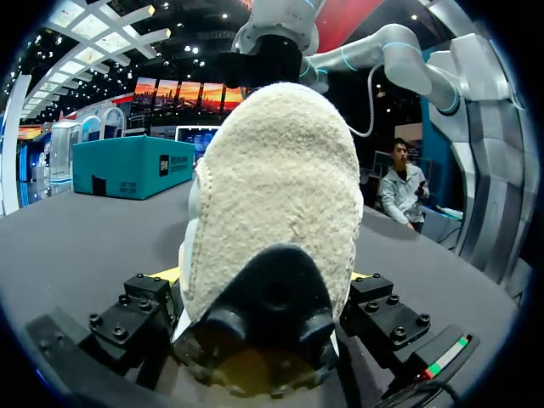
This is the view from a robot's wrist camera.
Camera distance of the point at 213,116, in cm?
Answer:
466.6 cm
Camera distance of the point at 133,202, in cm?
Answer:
30.3 cm
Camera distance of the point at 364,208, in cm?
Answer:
46.7 cm
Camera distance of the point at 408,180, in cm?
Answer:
129.0 cm
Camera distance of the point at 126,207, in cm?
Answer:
26.6 cm
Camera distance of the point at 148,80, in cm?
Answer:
370.7 cm
